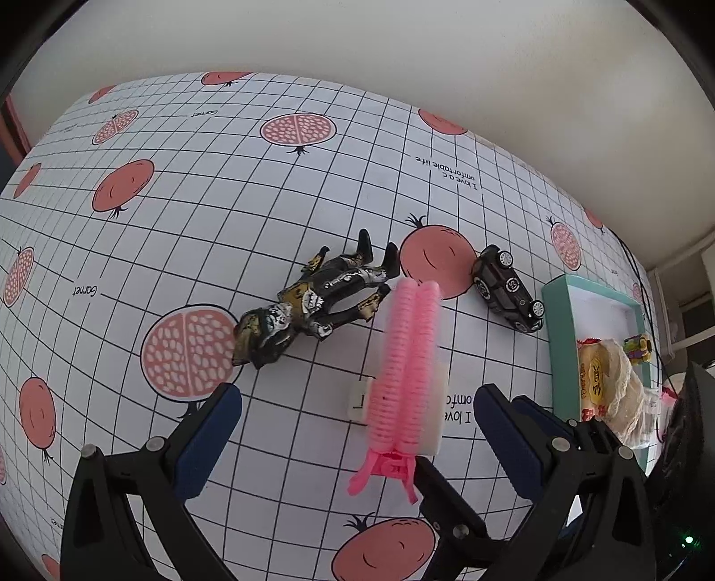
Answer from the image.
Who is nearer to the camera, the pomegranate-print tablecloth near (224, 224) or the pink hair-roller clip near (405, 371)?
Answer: the pink hair-roller clip
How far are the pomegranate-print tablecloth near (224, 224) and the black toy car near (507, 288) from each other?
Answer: ~20.7 centimetres
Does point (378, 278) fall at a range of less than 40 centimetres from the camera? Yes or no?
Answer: yes
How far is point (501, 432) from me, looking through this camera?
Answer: ~7.7 centimetres
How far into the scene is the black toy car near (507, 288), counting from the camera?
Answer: ~17.4 centimetres
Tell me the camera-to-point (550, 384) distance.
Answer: ~19.1 centimetres
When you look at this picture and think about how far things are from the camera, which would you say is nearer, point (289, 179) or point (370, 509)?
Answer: point (370, 509)
